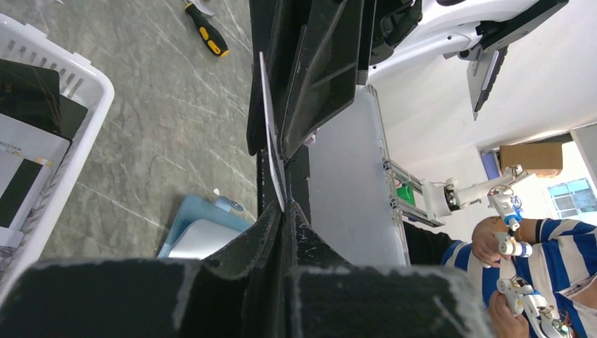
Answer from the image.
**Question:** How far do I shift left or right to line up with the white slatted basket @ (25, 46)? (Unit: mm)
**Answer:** I'd say 223 millimetres to the left.

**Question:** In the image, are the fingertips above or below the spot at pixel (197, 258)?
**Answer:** In the image, the fingertips are above the spot at pixel (197, 258).

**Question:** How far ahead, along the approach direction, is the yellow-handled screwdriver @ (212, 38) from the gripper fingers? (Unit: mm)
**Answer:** The yellow-handled screwdriver @ (212, 38): 361 millimetres.

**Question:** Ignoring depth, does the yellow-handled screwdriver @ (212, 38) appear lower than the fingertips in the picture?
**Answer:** No.

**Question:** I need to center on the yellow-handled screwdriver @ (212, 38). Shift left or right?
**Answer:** Left, I think.

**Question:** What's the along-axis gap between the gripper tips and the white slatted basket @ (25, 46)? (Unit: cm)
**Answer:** About 15.6 centimetres, forward only.

